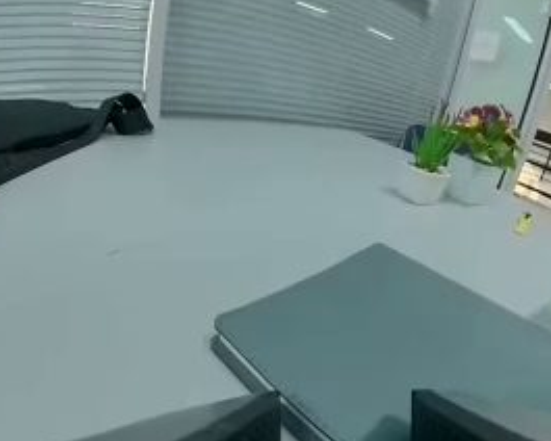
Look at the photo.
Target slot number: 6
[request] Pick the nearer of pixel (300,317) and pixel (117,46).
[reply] Pixel (300,317)
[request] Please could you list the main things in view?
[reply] Table, flat grey-green object, two potted plants, black item, small yellow object, blinds, gripper jaws.
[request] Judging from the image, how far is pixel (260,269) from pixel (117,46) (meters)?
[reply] 0.681 meters
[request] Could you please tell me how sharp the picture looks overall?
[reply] Somewhat soft and slightly blurry.
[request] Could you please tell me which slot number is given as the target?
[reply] The target slot number is 6.
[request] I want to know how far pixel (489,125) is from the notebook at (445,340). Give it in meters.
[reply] 0.356 meters
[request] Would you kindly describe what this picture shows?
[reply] A gripper is over a pale table holding a flat grey-green object that looks like a closed laptop or notebook, with two potted plants, a black item and window blinds further back.
